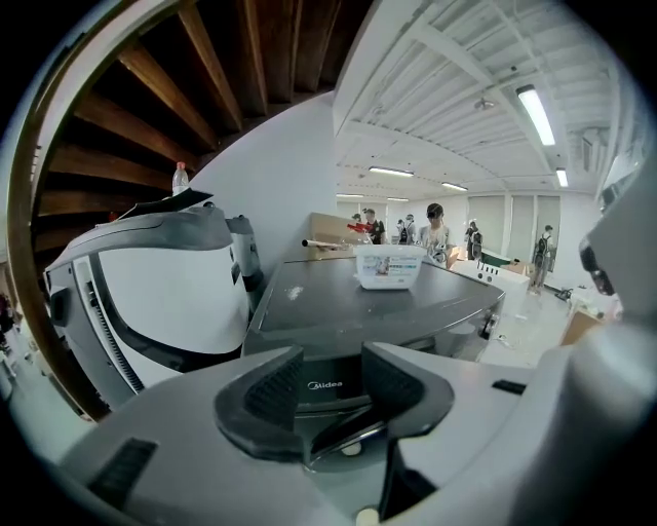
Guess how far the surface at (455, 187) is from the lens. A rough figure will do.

371 centimetres

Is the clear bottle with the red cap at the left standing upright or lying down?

Upright

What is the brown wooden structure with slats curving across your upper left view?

A wooden staircase

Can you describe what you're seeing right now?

Your dark gripper jaws are in front of a dark-topped Midea appliance with a white plastic container on it, in a white room with people in the background and a wooden staircase overhead at the left.

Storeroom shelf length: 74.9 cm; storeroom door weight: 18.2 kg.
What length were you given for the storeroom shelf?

74.9 cm

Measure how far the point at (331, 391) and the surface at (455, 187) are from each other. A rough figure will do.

578 centimetres

